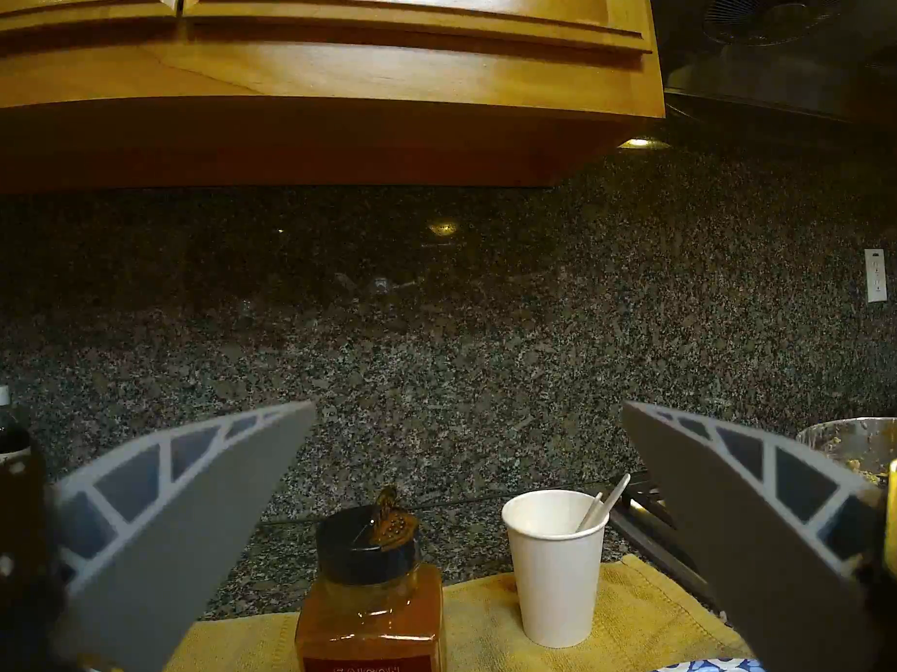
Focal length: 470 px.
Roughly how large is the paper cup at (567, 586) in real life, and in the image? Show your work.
Physical size ≈ 12.6 cm
Edges: (549, 489), (578, 642)
Apparent size = sqrt((578 - 549)^2 + (642 - 489)^2) = 156 px
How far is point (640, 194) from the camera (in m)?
0.756
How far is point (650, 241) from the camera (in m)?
0.756
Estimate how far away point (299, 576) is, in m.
0.476
